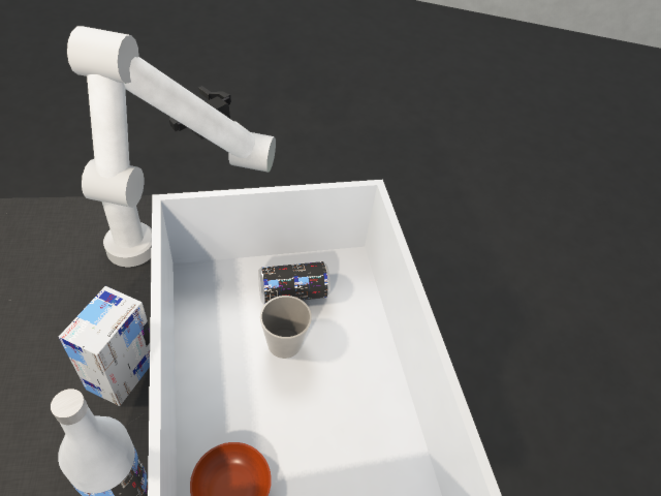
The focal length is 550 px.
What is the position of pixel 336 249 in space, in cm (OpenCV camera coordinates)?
(1.1, 0.3, 110.1)

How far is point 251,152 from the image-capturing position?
1.047 m

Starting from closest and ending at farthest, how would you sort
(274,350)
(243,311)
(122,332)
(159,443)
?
(159,443)
(122,332)
(274,350)
(243,311)

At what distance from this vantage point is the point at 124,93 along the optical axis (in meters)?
0.850

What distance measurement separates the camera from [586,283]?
2122 millimetres

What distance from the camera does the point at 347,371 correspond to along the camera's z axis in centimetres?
92.5

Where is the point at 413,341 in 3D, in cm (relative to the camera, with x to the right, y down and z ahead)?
(13.1, 14.7, 86.9)

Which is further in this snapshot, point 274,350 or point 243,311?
point 243,311

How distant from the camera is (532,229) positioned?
2290 mm

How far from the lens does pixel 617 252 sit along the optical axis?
7.373 ft

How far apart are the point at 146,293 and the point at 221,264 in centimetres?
14.6

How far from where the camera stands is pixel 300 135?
8.406 ft

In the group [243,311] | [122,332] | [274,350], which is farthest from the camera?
[243,311]

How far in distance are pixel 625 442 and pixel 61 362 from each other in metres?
1.627

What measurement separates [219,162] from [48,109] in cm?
86.4

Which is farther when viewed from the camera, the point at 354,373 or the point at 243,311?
the point at 243,311

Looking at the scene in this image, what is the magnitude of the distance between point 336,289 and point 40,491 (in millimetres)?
556

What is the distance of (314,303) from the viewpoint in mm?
1011

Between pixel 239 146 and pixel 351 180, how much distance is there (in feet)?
4.588

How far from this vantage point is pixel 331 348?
95.1 cm

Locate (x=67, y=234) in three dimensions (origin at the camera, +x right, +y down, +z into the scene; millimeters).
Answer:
(-508, -27, 1069)

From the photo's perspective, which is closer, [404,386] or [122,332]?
[122,332]

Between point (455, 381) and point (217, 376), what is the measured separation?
386mm
